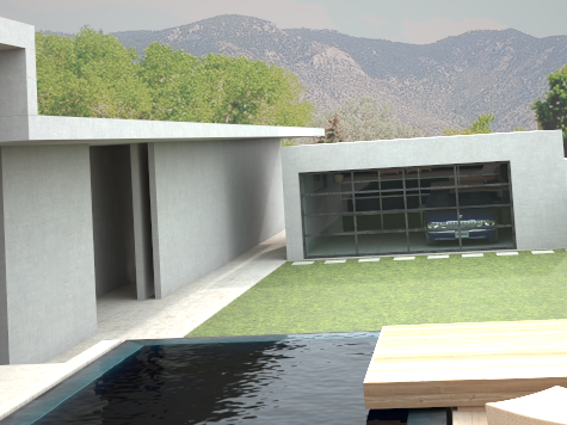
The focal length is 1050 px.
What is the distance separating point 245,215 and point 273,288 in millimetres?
7970

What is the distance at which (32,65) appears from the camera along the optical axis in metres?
10.7

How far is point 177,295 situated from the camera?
20950 mm

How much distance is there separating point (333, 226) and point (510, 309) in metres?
9.71

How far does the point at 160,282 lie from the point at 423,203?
790 cm

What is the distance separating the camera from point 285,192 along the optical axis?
85.7 feet

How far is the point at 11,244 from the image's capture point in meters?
13.7

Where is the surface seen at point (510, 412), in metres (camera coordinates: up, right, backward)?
(-1.32, 1.52, -7.31)

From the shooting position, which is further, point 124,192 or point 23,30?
point 124,192

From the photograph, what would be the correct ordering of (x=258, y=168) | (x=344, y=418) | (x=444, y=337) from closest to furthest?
(x=344, y=418)
(x=444, y=337)
(x=258, y=168)

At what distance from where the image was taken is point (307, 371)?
10344 millimetres

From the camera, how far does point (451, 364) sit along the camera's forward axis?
9049 mm

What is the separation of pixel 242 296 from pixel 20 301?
6.84 meters

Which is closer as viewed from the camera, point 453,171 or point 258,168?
point 453,171

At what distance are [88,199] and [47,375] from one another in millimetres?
6054

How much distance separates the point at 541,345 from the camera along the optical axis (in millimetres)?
9585

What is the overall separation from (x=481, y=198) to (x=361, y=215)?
294 cm

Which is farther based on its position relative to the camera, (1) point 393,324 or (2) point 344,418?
(1) point 393,324

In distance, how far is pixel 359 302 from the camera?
61.0ft

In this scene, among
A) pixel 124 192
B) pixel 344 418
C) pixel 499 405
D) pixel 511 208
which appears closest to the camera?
pixel 499 405

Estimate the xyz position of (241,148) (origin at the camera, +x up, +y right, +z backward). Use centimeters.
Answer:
(175, -114, -2897)

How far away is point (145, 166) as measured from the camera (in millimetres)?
20991

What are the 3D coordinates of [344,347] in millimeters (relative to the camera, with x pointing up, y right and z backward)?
(-1396, 640, -11366)
